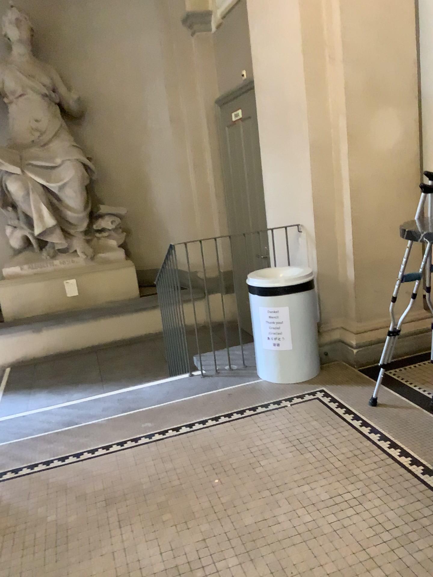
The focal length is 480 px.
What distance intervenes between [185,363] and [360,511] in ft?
6.25

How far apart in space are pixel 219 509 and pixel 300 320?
1419 mm

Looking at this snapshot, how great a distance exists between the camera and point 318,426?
265cm

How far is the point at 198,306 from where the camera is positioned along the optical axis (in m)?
3.45

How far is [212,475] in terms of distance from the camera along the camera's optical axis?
91.7 inches

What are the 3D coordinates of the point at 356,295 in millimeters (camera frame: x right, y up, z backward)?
(967, -59, -3357)

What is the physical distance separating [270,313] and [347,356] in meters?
0.71

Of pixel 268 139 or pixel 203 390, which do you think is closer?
pixel 203 390

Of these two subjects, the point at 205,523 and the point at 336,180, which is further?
the point at 336,180

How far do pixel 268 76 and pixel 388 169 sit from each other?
1136 millimetres

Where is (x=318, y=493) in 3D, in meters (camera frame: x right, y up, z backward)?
(0.44, -0.90, -2.10)

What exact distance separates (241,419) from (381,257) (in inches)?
58.5

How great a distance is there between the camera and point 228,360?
368 cm

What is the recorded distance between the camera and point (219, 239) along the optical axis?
3459mm

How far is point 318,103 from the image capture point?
3.22 meters

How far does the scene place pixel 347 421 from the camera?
2650mm

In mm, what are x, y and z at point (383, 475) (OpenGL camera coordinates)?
(748, -850, -2172)

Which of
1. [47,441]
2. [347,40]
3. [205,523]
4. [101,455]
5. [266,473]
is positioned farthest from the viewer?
[347,40]

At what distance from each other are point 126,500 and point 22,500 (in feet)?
1.73

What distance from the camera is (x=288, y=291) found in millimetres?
3080

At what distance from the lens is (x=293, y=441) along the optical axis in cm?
253

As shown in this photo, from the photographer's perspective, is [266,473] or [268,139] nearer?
[266,473]

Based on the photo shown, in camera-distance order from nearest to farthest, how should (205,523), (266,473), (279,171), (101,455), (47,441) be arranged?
(205,523) < (266,473) < (101,455) < (47,441) < (279,171)
